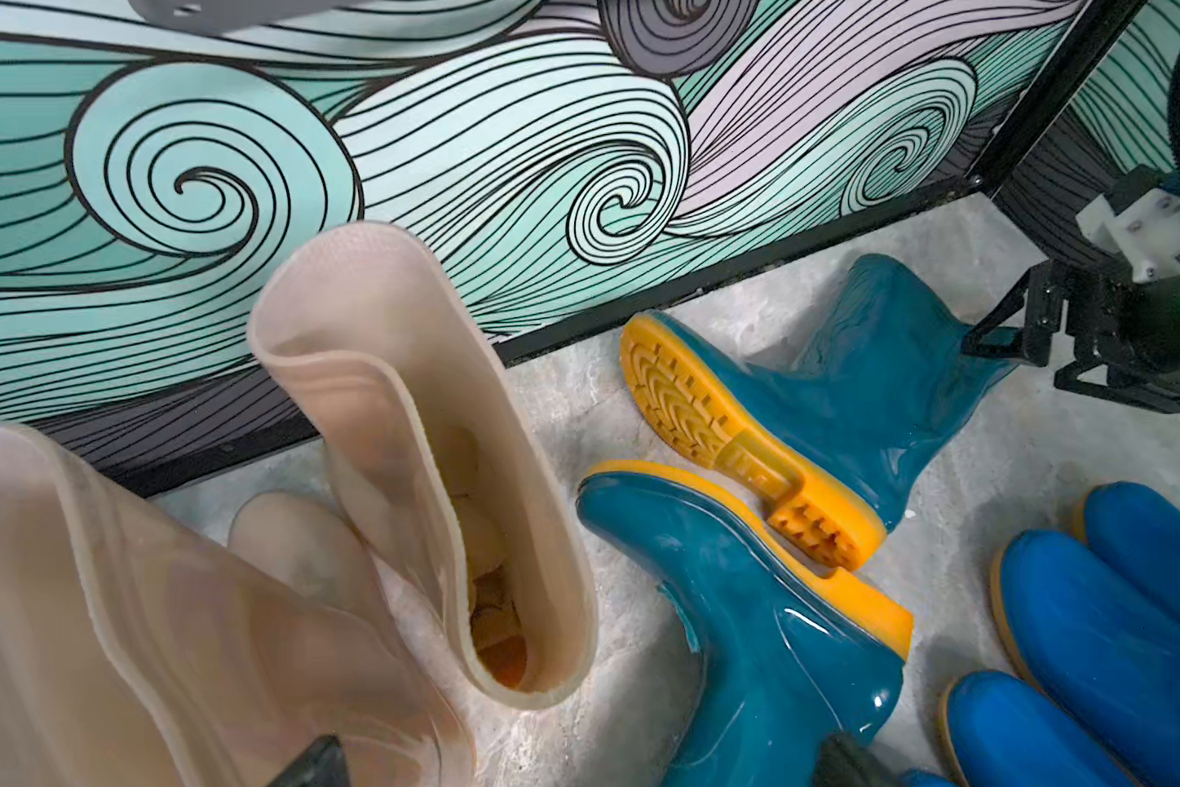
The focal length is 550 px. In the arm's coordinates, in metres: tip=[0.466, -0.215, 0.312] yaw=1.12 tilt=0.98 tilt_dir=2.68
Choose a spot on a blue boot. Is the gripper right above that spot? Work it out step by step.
Blue boot: at (828, 435)
Going straight down, the gripper lands at: (575, 761)
Error right in the image ~ 0.178 m
Error up in the image ~ 0.190 m
Image right, in the arm's axes = (cos(yaw), sin(yaw)) = (cos(1.12), sin(1.12)) = (0.436, 0.900)
Image up, in the arm's axes = (-sin(yaw), cos(yaw)) = (-0.900, 0.436)
Move = error right * image right + error up * image up = 0.178 * (0.436, 0.900) + 0.190 * (-0.900, 0.436) = (-0.093, 0.243) m
Target = tip + move = (0.466, -0.215) + (-0.093, 0.243) = (0.373, 0.028) m
Length of the move = sqrt((-0.093)**2 + 0.243**2) = 0.260 m
Lined up (within 0.02 m)? 0.260 >= 0.02, so no
